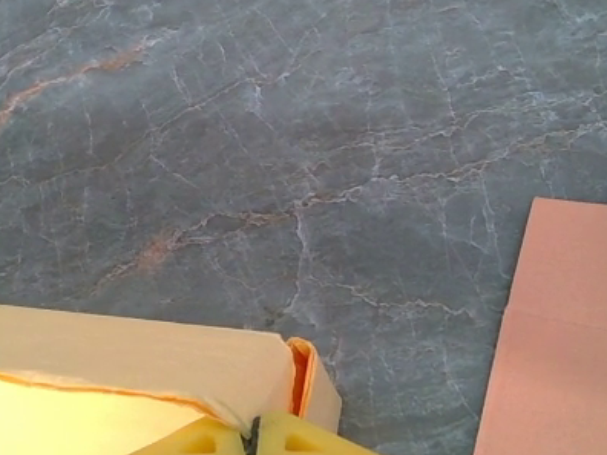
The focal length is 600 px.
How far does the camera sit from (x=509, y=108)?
0.778 feet

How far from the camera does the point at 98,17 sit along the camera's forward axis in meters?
0.29

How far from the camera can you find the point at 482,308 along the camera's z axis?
21.6cm

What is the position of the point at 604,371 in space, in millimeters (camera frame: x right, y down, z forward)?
(92, 44, 192)

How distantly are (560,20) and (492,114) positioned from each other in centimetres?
4.9

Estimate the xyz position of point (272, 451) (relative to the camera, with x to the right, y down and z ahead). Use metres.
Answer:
(-0.004, 0.029, 0.077)

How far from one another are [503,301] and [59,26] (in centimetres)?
24.3

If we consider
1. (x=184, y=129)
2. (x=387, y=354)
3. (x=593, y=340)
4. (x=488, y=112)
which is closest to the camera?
(x=593, y=340)

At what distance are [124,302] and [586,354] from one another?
0.17 m

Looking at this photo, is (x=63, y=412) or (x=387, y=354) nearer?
(x=63, y=412)

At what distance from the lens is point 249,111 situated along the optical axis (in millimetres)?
257

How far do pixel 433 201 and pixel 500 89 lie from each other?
53mm

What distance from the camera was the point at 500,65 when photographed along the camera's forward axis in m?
0.24

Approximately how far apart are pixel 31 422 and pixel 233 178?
14.7 cm

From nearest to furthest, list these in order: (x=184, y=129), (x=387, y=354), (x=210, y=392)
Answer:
(x=210, y=392), (x=387, y=354), (x=184, y=129)

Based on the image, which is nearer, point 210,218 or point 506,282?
point 506,282

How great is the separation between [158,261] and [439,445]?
0.413ft

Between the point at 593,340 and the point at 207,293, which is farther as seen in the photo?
the point at 207,293

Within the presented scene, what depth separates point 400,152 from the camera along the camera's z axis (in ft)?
0.79

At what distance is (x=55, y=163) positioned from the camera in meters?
0.27

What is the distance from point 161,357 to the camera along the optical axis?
0.12 metres

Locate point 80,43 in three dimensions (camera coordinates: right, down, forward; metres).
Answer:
(-0.110, -0.091, 0.286)

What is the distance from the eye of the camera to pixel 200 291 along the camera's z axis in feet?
0.77
